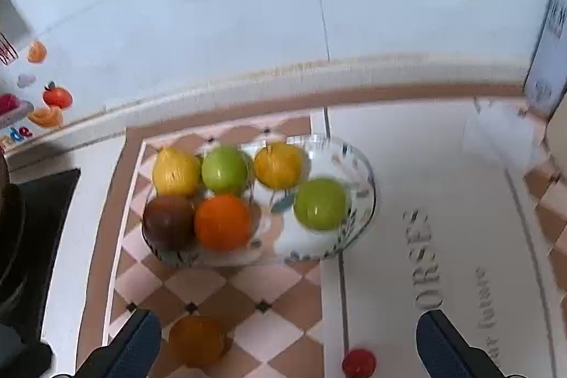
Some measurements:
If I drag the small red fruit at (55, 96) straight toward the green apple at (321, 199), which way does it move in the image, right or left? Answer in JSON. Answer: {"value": "right"}
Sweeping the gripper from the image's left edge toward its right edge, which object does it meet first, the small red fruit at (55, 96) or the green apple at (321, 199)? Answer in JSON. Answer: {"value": "the small red fruit"}
